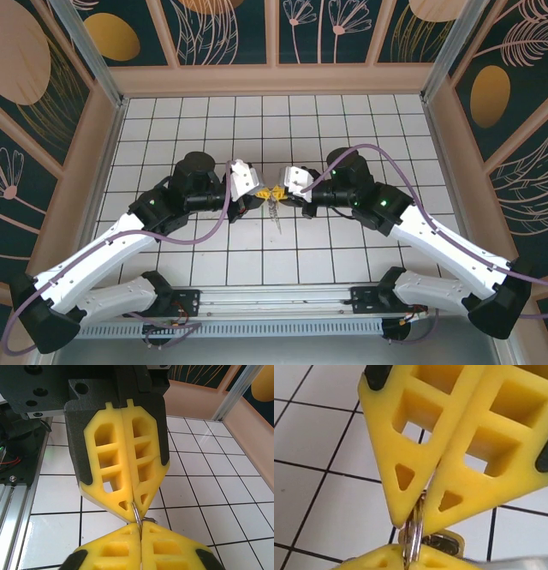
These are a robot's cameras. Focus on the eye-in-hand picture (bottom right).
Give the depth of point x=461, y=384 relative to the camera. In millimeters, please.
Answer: Approximately 82 mm.
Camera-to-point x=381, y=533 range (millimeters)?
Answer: Approximately 392 mm.
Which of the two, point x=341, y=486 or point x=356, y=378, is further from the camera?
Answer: Point x=356, y=378.
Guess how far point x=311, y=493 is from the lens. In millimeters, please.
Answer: Approximately 421 mm.
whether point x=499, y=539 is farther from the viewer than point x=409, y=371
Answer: Yes.
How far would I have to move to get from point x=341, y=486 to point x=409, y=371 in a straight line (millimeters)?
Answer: Approximately 355 mm.
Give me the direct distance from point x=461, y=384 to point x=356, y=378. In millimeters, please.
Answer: Approximately 471 mm.
